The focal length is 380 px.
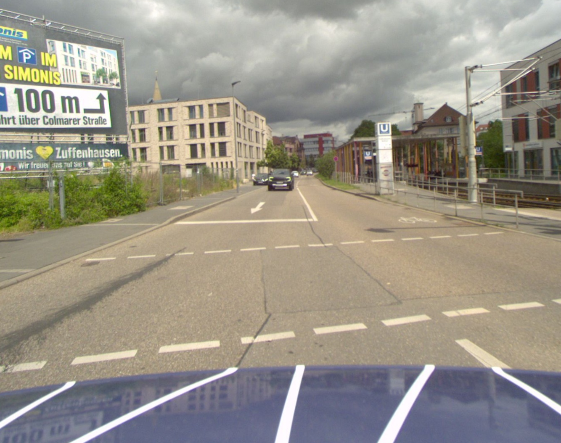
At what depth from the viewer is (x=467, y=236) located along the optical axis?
9210 mm

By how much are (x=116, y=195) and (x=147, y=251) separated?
6.26 meters

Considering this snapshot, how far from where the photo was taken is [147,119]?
67824 millimetres

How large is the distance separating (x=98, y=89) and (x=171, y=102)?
5383cm

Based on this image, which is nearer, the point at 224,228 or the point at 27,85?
the point at 224,228

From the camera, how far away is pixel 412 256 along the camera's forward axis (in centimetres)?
733

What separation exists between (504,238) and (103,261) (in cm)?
877

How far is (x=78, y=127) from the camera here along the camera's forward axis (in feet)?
50.4

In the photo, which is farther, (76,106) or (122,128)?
(122,128)

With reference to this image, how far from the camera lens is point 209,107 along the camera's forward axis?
64287 mm

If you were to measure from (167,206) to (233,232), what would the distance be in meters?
7.82

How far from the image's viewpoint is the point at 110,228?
11.9 metres

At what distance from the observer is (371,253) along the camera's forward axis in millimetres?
7685

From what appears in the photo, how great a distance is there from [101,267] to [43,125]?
32.8 feet

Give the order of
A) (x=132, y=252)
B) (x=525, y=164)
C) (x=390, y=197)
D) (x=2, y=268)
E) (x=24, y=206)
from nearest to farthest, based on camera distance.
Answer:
(x=2, y=268) → (x=132, y=252) → (x=24, y=206) → (x=390, y=197) → (x=525, y=164)

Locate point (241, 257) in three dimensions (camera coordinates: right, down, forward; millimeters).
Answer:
(-752, 664, 7799)

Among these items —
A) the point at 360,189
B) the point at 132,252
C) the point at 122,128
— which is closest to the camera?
the point at 132,252

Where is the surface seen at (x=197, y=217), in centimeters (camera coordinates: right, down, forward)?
(-311, -23, 1478)

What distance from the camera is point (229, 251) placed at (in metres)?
8.34

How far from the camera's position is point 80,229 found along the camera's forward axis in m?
11.9

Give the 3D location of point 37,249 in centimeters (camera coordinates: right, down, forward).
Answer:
(-546, 59, 913)

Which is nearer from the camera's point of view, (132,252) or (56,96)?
(132,252)

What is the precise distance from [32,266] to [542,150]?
4227cm
